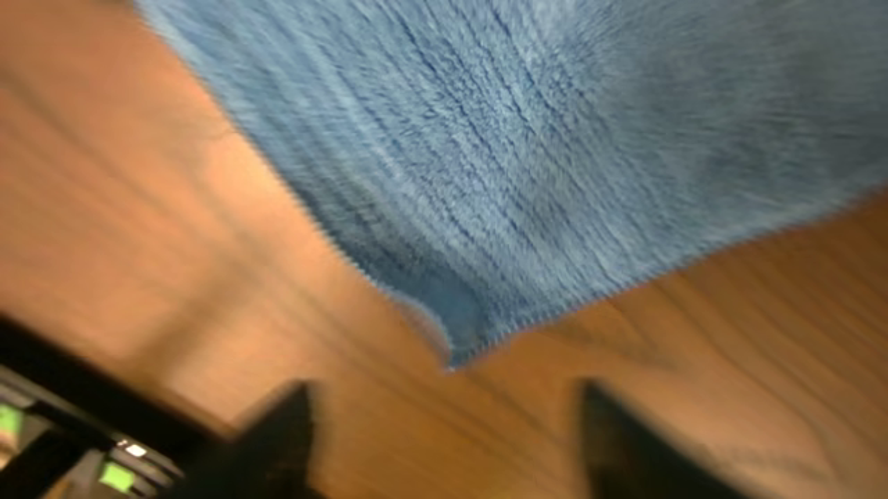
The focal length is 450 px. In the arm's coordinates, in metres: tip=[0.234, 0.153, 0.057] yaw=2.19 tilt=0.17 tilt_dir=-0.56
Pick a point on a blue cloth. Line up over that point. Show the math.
Blue cloth: at (529, 147)
Where the gripper would land: (472, 254)
Offset right in the picture ≈ 0.015 m
Offset up in the picture ≈ 0.038 m
Picture right, in the arm's axes = (cos(yaw), sin(yaw)) = (cos(2.19), sin(2.19)) = (-0.580, 0.814)
Picture up, in the arm's axes = (-sin(yaw), cos(yaw)) = (-0.814, -0.580)
Move = offset right × picture right + offset up × picture up = 0.015 × (-0.580, 0.814) + 0.038 × (-0.814, -0.580) = (-0.040, -0.010) m
Goal = tip + move = (0.234, 0.153) + (-0.040, -0.010) = (0.194, 0.143) m
Length of the move = √((-0.040)² + (-0.010)²) = 0.041 m
Lined up before moving (within 0.02 m)? 0.041 ≥ 0.02, so no
